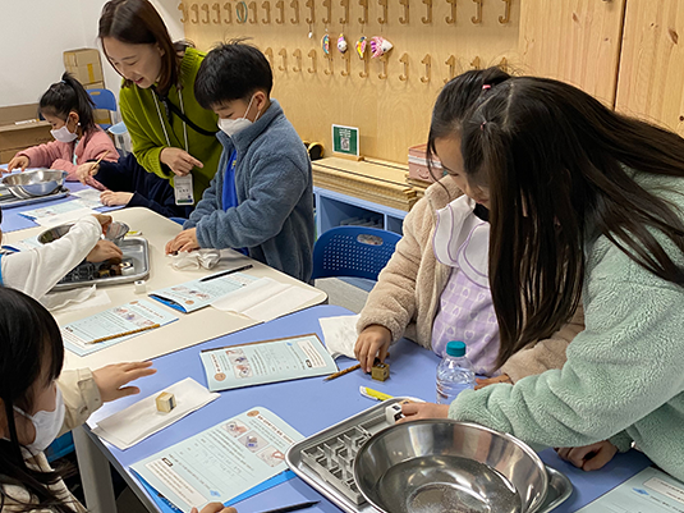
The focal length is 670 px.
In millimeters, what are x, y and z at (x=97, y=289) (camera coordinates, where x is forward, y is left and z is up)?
(1968, 739, -100)

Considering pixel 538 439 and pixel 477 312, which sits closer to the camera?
pixel 538 439

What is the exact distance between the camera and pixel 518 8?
313 centimetres

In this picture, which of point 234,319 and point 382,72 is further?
point 382,72

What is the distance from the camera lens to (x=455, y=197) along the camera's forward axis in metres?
1.54

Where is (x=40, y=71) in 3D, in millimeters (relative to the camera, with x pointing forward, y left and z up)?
(6191, 2837, 1743)

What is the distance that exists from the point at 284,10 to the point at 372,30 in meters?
0.81

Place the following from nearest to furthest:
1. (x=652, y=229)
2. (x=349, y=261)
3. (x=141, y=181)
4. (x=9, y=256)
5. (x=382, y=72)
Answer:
(x=652, y=229), (x=9, y=256), (x=349, y=261), (x=141, y=181), (x=382, y=72)

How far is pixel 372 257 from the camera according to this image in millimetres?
2188

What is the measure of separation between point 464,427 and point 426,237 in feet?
1.99

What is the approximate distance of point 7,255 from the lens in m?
1.76

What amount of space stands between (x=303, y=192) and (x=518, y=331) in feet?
3.86

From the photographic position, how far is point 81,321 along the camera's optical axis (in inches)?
68.0

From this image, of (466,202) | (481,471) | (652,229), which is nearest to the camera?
(652,229)

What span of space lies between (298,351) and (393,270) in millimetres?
307

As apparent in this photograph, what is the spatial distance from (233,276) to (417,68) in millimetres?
2103

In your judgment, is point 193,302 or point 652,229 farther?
point 193,302

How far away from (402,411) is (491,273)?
0.33 meters

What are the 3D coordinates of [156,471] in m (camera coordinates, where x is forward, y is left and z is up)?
(1.11, 0.32, -0.37)

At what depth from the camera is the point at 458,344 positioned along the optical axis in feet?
4.24

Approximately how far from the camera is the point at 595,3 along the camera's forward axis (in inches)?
95.0

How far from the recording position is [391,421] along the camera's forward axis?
3.98ft

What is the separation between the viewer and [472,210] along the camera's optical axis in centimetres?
147
